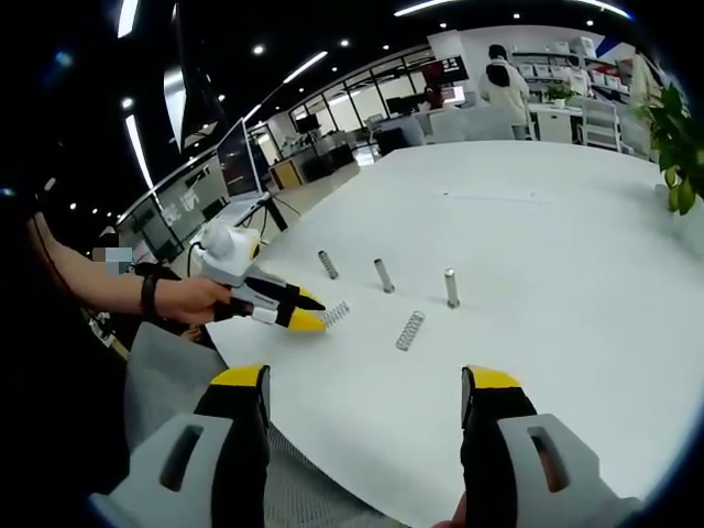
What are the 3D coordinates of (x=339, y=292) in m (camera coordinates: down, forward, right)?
(0.039, 0.397, -0.039)

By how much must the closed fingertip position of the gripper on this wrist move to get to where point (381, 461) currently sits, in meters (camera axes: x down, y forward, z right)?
(0.126, 0.045, 0.014)

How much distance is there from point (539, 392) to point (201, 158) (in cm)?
664.6

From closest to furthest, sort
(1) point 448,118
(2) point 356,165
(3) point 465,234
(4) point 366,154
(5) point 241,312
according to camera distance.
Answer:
(5) point 241,312 < (3) point 465,234 < (1) point 448,118 < (2) point 356,165 < (4) point 366,154

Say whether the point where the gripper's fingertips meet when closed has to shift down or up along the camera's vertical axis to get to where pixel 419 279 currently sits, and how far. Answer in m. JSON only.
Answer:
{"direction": "up", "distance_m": 0.045}

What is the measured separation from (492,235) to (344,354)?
1.021ft

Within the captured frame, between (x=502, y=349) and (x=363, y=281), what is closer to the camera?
(x=502, y=349)

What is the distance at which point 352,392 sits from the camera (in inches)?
9.67

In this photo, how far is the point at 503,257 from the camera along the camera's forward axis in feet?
1.03

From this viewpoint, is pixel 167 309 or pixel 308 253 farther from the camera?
pixel 308 253

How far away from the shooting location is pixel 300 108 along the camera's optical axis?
4961 millimetres

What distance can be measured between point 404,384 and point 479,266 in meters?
0.20

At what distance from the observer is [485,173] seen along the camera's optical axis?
570 mm

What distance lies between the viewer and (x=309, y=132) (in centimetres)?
451.9

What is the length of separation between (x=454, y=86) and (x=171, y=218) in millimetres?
6377

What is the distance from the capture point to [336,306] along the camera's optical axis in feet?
1.22

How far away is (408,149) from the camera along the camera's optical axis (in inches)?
43.10

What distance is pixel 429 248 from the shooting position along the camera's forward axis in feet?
1.32

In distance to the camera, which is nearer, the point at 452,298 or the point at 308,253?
the point at 452,298

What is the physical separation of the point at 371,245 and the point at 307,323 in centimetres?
23.2

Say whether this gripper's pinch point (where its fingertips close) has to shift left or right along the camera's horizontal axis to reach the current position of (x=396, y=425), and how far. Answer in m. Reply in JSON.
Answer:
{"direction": "right", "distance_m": 0.031}

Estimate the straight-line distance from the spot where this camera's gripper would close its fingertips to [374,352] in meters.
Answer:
0.16

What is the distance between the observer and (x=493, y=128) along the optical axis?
2.949 ft

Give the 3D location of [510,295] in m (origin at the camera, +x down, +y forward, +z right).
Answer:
(0.034, 0.262, 0.196)

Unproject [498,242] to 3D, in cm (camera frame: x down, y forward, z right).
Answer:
(-4.5, 34.4, 22.9)

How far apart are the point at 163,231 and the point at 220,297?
20.272ft

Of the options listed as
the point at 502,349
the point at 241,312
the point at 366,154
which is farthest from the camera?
the point at 366,154
